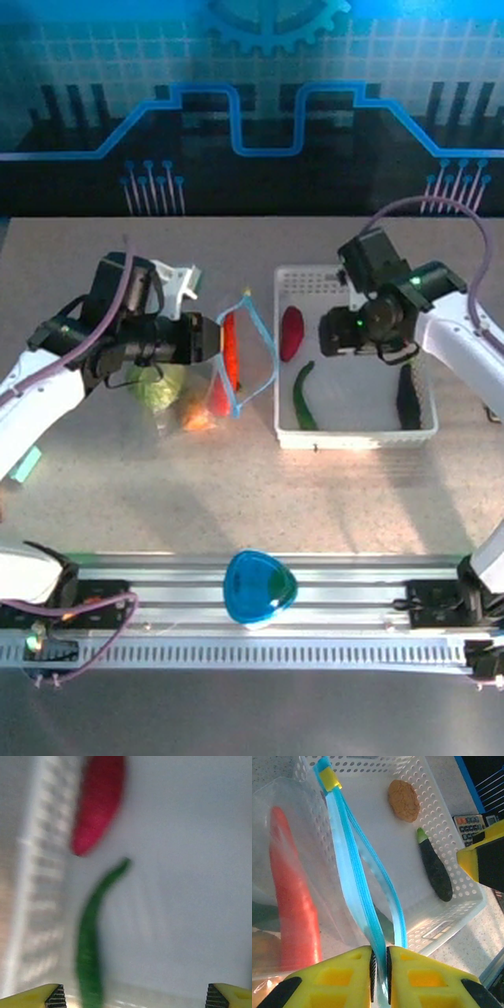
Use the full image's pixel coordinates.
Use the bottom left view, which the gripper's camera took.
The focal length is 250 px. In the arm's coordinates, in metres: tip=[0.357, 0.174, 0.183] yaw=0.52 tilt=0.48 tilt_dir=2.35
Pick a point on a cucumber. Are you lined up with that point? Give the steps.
Cucumber: at (89, 953)
Going straight down, the gripper lands at: (156, 937)
Error right in the image ≈ -0.063 m
Error up in the image ≈ -0.012 m
Image right, in the arm's axes = (cos(yaw), sin(yaw)) = (cos(0.52), sin(0.52)) = (0.868, 0.497)
Image up, in the arm's axes = (-sin(yaw), cos(yaw)) = (-0.497, 0.868)
Move = error right * image right + error up * image up = -0.063 * (0.868, 0.497) + (-0.012) * (-0.497, 0.868) = (-0.049, -0.042) m
Goal = tip + move = (0.357, 0.174) + (-0.049, -0.042) = (0.308, 0.132) m
Distance to move = sqrt((-0.049)^2 + (-0.042)^2) = 0.065 m
Lined up (within 0.02 m)? 0.065 >= 0.02, so no
